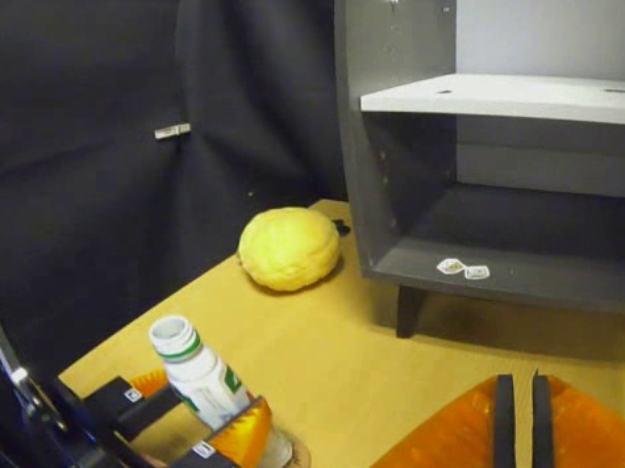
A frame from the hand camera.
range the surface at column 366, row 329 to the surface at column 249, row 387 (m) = 0.17
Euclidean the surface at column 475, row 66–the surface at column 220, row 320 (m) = 0.53
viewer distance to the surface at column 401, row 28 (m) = 0.38
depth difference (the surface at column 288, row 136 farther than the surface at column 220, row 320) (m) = 0.29
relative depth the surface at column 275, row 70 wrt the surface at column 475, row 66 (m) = 0.37
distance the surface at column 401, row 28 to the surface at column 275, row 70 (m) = 0.52
